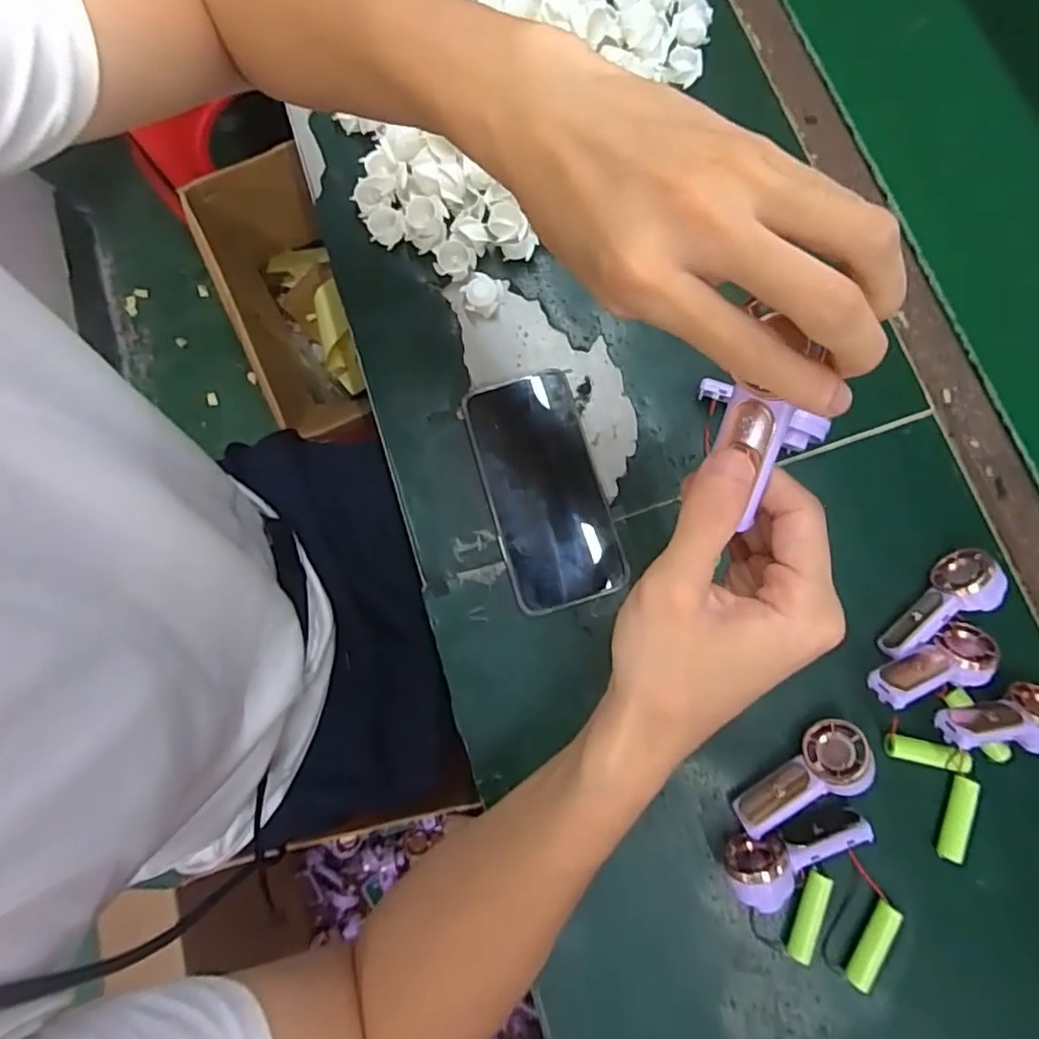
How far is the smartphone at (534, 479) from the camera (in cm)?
44.8
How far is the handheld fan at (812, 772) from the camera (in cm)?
39.4
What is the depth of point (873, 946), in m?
0.375
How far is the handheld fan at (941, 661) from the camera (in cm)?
39.3
